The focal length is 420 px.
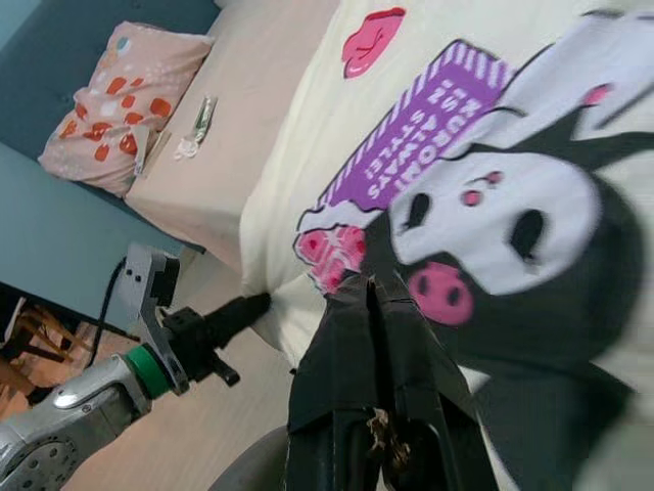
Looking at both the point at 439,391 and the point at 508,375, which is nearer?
the point at 439,391

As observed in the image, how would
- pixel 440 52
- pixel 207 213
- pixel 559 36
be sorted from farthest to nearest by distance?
pixel 207 213 → pixel 440 52 → pixel 559 36

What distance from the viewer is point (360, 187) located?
27.2cm

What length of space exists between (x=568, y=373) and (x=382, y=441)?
5.08 inches

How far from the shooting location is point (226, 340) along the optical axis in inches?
14.39

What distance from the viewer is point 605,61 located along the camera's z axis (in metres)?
0.173

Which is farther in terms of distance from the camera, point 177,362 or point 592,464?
point 177,362

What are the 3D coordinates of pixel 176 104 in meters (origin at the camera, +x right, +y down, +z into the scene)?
(-0.479, -0.426, 1.301)

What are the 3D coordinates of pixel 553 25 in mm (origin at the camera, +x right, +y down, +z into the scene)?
(112, -107, 204)

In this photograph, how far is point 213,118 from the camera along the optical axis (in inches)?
35.02

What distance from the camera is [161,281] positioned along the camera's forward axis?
0.319 metres

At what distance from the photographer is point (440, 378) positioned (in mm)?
68

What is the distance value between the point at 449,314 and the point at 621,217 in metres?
0.083

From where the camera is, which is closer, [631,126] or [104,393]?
[631,126]

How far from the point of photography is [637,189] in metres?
0.147

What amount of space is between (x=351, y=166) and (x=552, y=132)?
13.5 centimetres

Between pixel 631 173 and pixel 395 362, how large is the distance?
0.135m

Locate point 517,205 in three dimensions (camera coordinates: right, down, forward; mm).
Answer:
(82, -15, 178)

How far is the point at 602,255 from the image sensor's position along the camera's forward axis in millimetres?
150

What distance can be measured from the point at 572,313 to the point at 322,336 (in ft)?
0.407

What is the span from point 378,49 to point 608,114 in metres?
0.210

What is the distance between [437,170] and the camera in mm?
222

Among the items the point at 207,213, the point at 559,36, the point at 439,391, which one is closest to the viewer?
the point at 439,391
